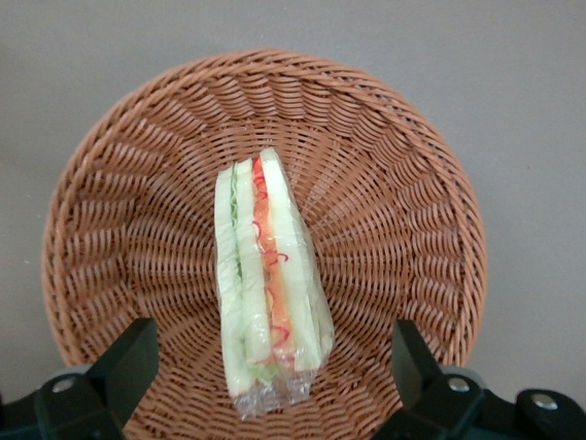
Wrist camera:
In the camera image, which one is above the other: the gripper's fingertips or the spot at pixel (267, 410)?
the gripper's fingertips
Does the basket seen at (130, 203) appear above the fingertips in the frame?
yes
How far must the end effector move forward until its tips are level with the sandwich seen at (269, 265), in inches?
2
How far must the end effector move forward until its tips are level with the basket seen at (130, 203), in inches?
6
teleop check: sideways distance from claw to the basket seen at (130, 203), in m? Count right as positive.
-0.12
